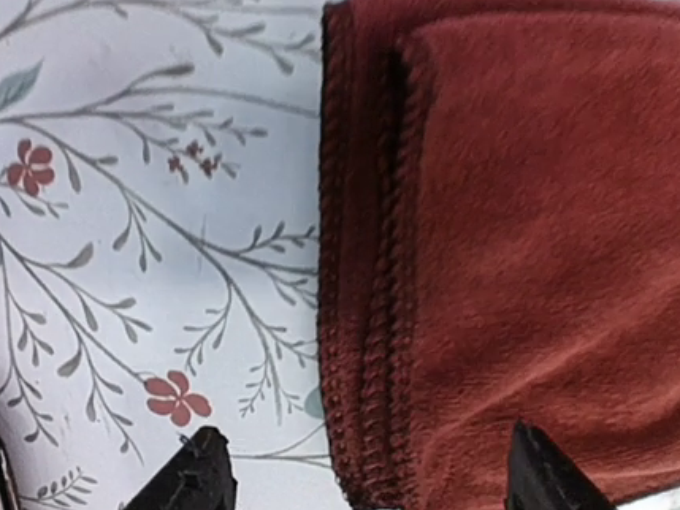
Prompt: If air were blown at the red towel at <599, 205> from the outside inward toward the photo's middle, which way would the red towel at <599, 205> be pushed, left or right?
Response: Left.

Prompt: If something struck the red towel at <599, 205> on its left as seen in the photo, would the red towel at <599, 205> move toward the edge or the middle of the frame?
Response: The edge.

